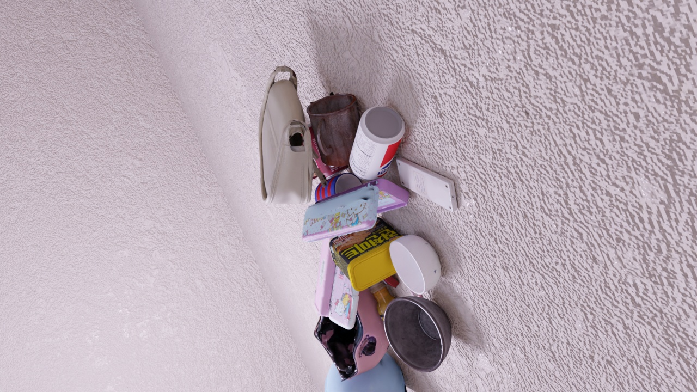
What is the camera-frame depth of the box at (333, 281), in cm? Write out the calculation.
Edges: (329, 239), (319, 315)
Real span across the line of sight ≈ 17.3 cm
Span in the image = √((329 − 319)² + (315 − 239)²) = 77 px
Focal length ≈ 500 px
Distance from the camera = focal length × real span ÷ span in the image = 500 × 17.3 ÷ 77 = 112.3 cm
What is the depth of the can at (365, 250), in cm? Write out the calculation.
Edges: (335, 264), (401, 235)
Real span across the line of sight ≈ 14.0 cm
Span in the image = √((401 − 335)² + (264 − 235)²) = 72 px
Distance from the camera = focal length × real span ÷ span in the image = 500 × 14.0 ÷ 72 = 97.2 cm
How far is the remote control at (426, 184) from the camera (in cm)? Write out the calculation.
Edges: (397, 169), (456, 198)
Real span across the line of sight ≈ 10.3 cm
Span in the image = √((456 − 397)² + (198 − 169)²) = 66 px
Distance from the camera = focal length × real span ÷ span in the image = 500 × 10.3 ÷ 66 = 78.0 cm
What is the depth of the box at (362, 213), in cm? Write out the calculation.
Edges: (302, 231), (407, 190)
Real span across the line of sight ≈ 20.3 cm
Span in the image = √((407 − 302)² + (231 − 190)²) = 113 px
Distance from the camera = focal length × real span ÷ span in the image = 500 × 20.3 ÷ 113 = 89.8 cm
